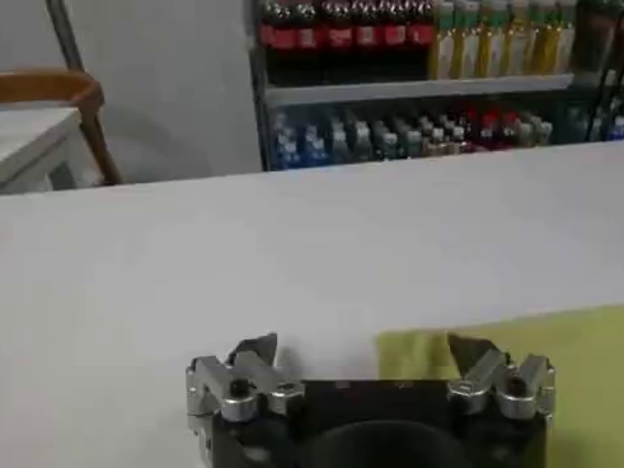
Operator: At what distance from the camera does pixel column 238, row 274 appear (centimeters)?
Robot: 30.0cm
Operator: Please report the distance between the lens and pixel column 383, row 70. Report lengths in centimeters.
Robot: 114.3cm
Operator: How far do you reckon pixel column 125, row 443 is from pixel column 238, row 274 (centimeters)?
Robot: 13.1cm
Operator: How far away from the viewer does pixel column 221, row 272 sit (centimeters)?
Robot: 30.2cm
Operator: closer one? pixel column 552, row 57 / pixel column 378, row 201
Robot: Pixel column 378, row 201
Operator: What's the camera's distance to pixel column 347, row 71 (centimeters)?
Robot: 113.6cm
